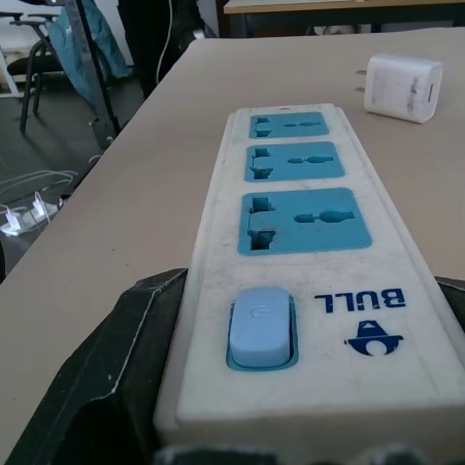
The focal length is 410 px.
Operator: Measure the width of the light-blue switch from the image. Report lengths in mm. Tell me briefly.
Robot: Close to 11 mm.
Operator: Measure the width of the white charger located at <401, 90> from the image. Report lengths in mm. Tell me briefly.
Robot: Close to 47 mm.
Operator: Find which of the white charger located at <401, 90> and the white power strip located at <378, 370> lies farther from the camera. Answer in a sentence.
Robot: It's the white charger.
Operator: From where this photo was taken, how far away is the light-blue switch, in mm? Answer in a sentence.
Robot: I'd say 71 mm.
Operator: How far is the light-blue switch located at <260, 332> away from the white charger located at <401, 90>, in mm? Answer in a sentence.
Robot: The distance is about 239 mm.
